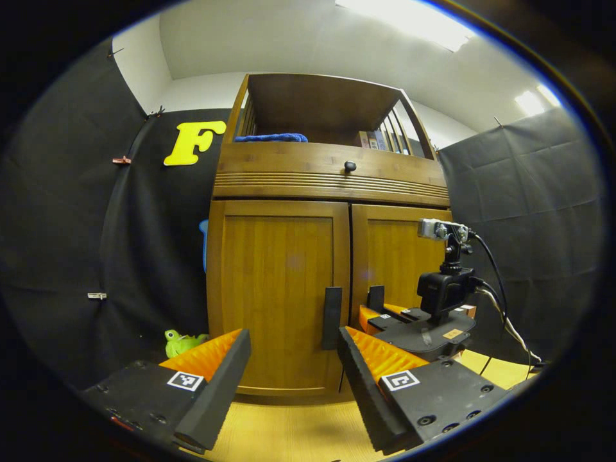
### Is the separation between the green toy located at (181, 342) and the camera under 20 cm? Return a boolean.
false

### Tell me which of the spot at (274, 212) and the blue cloth located at (271, 137) is more distant from the lens.
the blue cloth located at (271, 137)

### Q: distance between the blue cloth located at (271, 137) and the spot at (274, 212)?
24.4 cm

### Say the depth of the spot at (149, 210).
71.2 cm

### Tell me if the round knob located at (350, 166) is nearer to the camera than 20 cm. Return a boolean.
false

